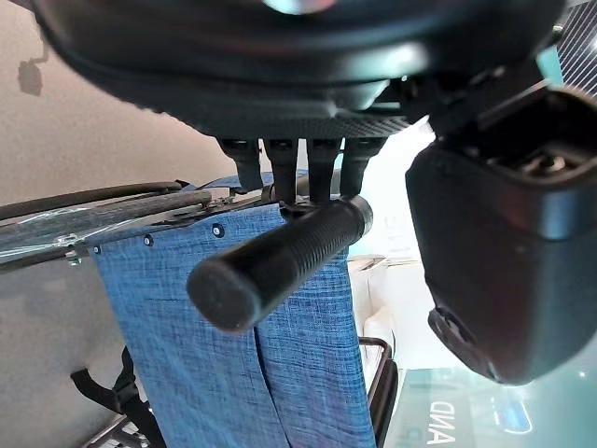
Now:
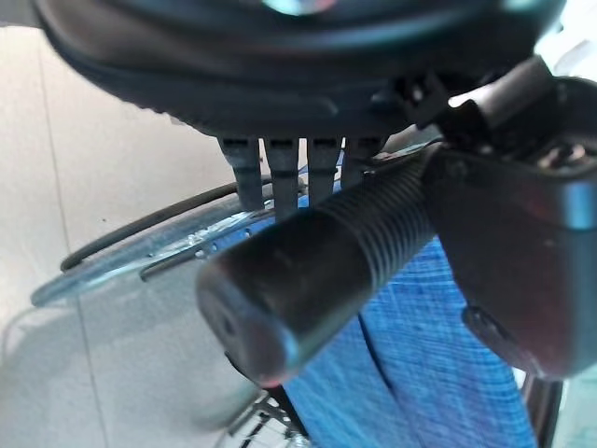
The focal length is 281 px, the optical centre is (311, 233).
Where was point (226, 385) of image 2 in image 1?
[67, 412]
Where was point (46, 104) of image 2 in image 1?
out of view
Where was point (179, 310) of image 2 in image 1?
[12, 319]
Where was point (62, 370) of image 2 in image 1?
out of view
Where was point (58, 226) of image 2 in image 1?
out of view
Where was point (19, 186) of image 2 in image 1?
out of view
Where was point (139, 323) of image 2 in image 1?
out of view
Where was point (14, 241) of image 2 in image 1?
out of view
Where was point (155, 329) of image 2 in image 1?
out of view
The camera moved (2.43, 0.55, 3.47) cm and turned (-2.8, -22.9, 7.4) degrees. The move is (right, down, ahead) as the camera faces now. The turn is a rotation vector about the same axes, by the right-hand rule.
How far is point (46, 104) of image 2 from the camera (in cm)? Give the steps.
In image 1: out of view, so can't triangulate
Estimated depth ≈ 62.1 cm
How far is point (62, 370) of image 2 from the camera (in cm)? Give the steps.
In image 1: out of view, so can't triangulate
Estimated depth ≈ 56.1 cm
